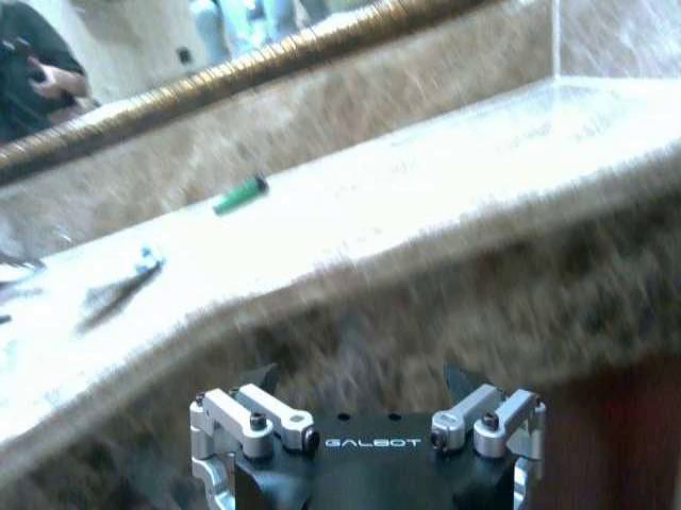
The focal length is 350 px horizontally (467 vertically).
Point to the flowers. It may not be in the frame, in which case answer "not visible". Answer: not visible
